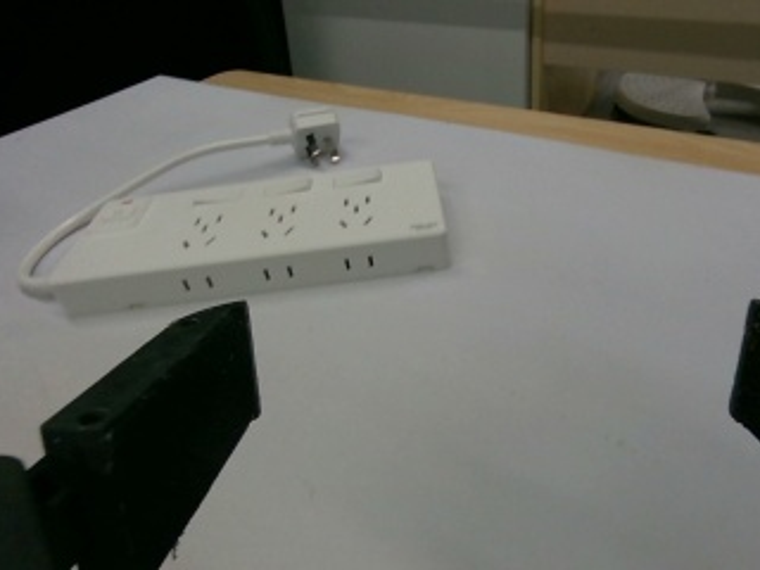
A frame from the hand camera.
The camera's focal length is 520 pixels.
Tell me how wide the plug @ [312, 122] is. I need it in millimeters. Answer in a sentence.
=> The plug @ [312, 122] measures 36 mm across.
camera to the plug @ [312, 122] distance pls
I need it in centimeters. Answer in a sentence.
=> The distance from the camera to the plug @ [312, 122] is 38.2 cm.
